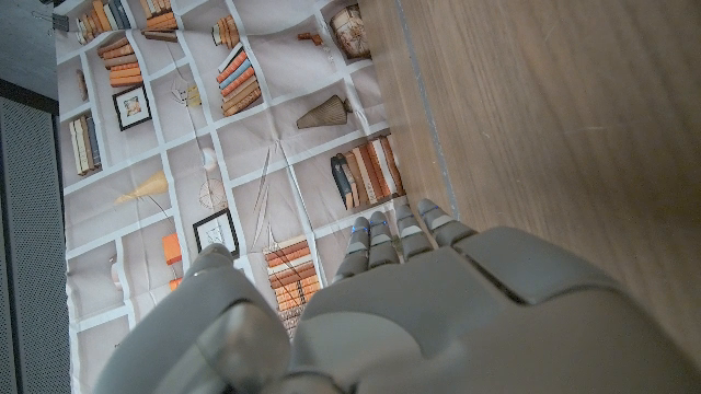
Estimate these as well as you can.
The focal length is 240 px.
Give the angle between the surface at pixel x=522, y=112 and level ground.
0 deg

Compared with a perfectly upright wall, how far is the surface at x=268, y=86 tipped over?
0 deg

